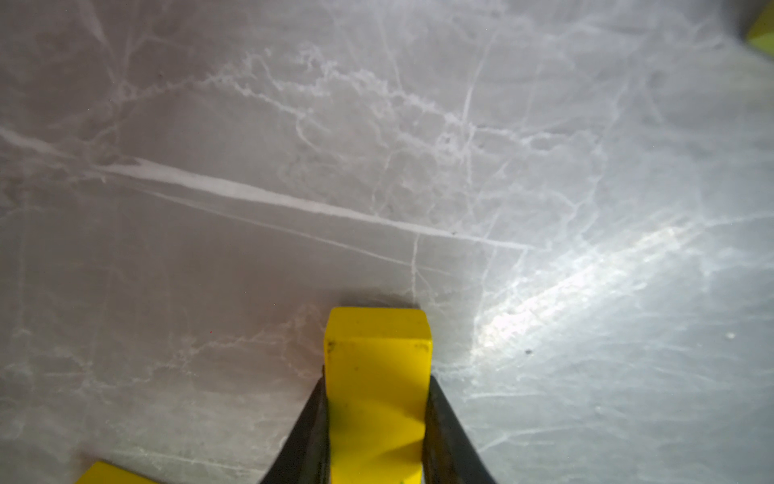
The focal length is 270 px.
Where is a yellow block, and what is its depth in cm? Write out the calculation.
Pixel: (377, 341)
Endpoints: (327, 395), (427, 395)
Apparent size = 427 - 327 = 100 px
Actual size ≈ 3.0 cm
Depth = focal length * actual size / apparent size = 270 * 3.0 / 100 = 8.1 cm
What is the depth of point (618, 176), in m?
0.071
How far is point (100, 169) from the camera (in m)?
0.086
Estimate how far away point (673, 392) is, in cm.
8.6
